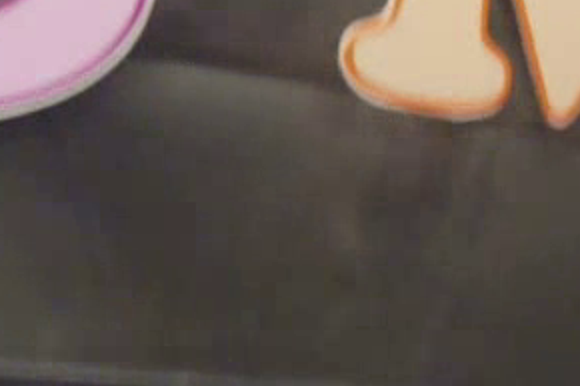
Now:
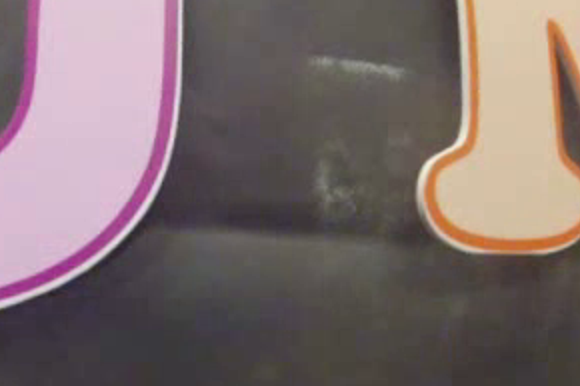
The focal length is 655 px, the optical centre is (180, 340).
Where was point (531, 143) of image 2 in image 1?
[454, 25]
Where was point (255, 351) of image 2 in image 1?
[203, 165]
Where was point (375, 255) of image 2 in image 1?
[307, 97]
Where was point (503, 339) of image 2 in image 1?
[413, 181]
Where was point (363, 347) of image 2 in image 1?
[290, 170]
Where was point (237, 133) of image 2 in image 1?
[206, 1]
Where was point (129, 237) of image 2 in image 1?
[115, 74]
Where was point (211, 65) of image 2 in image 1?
out of view
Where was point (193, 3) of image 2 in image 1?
out of view
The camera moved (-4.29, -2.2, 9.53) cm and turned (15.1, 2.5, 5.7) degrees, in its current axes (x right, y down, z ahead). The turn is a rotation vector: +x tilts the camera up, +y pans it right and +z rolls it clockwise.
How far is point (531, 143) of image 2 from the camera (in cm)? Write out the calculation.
Same point in image 1: (454, 25)
Lens distortion: too large to triangulate
Depth by eye ≈ 28.5 cm
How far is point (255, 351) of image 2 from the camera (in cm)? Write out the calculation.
Same point in image 1: (203, 165)
Lens distortion: too large to triangulate
Depth by eye ≈ 28.8 cm
